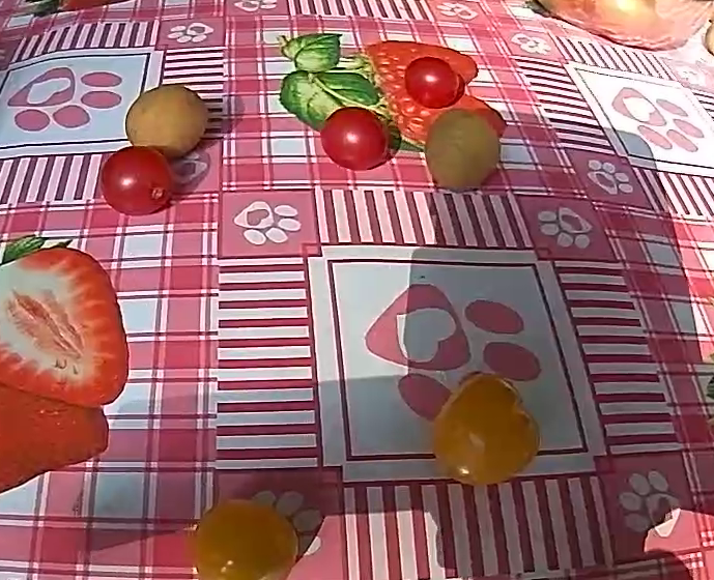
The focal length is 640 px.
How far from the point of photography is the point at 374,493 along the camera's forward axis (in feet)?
0.476

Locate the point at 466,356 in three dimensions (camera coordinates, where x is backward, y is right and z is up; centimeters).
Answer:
(-17.3, 3.0, -1.7)

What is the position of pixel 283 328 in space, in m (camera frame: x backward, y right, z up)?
(-0.171, -0.020, -0.010)

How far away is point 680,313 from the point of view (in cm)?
19.5

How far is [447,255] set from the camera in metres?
0.195

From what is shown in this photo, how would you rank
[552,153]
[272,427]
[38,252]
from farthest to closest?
[552,153]
[38,252]
[272,427]

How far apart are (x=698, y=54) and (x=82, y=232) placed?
350mm

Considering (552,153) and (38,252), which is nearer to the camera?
(38,252)

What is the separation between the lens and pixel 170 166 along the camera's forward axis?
20.8cm

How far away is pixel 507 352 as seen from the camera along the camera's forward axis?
175 millimetres

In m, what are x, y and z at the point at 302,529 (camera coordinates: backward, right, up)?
(-0.137, -0.012, -0.054)

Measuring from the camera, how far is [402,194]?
0.209 metres

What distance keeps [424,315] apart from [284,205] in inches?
2.24

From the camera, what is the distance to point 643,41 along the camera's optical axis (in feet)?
0.974

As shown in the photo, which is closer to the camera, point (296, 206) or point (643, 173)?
point (296, 206)

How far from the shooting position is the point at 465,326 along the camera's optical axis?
0.179m

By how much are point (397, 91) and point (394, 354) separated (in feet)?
0.404

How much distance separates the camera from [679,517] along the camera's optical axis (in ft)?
0.492

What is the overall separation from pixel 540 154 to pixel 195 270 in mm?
135

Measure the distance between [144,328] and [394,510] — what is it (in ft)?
0.268

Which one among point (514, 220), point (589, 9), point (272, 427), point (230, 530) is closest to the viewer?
point (230, 530)

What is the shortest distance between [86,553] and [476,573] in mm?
91

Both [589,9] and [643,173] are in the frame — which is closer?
[643,173]
